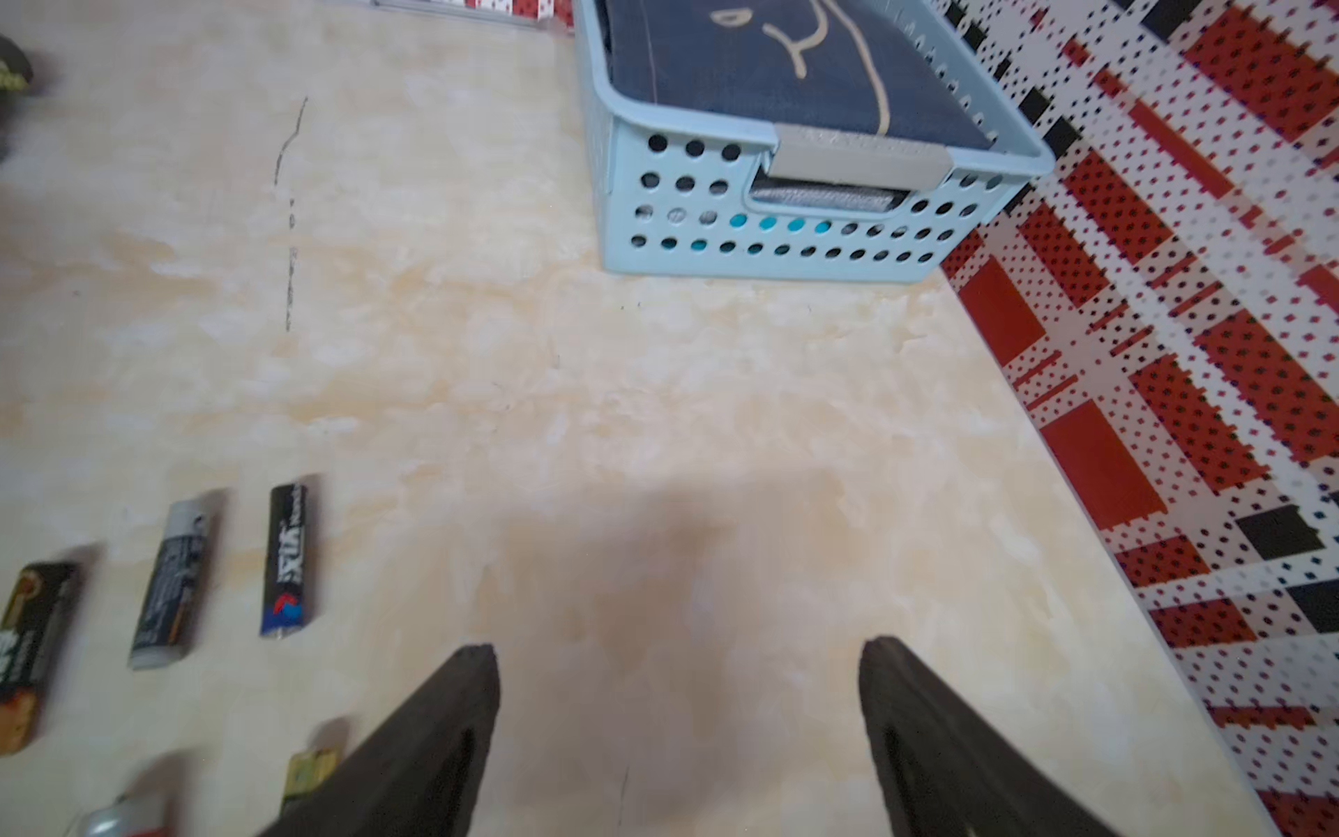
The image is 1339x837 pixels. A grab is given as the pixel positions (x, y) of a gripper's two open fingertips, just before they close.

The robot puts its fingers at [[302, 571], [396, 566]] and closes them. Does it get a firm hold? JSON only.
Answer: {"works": false, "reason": "misses"}

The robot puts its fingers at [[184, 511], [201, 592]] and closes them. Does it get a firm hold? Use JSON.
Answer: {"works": false, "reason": "too_narrow"}

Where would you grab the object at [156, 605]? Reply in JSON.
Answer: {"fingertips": [[125, 596], [237, 586]]}

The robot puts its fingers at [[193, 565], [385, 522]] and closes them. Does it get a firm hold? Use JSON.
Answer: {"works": false, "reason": "blocked"}

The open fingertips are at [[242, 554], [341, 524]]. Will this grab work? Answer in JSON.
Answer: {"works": true}

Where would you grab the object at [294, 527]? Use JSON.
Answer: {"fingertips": [[265, 718], [315, 440]]}

